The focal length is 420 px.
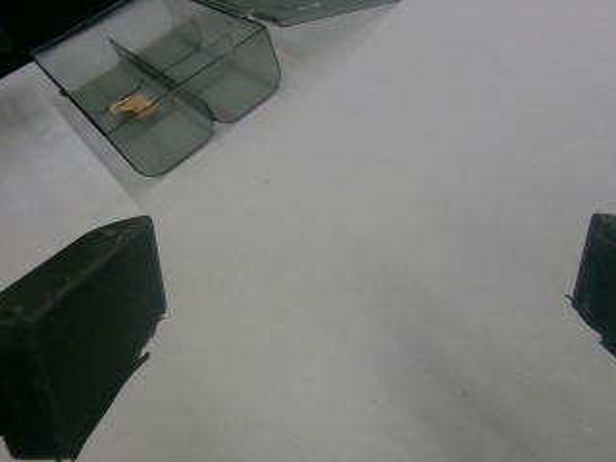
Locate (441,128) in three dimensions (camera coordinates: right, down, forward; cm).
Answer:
(7.7, -5.9, 23.6)

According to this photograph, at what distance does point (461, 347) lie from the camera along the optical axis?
0.526ft

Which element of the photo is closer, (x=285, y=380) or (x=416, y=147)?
(x=285, y=380)

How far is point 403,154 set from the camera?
0.759 ft

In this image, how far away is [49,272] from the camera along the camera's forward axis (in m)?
0.07

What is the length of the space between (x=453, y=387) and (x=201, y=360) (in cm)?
10.9

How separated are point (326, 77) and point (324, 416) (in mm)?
227

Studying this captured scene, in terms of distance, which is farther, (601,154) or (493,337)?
(601,154)

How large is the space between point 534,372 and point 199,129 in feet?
0.80

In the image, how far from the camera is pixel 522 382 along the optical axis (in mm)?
146

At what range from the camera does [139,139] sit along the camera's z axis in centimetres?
29.8

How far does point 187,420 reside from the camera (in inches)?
6.98

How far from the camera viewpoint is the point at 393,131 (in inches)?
9.65

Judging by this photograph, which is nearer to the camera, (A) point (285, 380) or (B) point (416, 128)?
(A) point (285, 380)

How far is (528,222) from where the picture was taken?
18.3 cm

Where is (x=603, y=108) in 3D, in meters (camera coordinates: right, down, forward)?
(0.156, -0.065, 0.209)

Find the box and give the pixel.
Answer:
(162, 87)
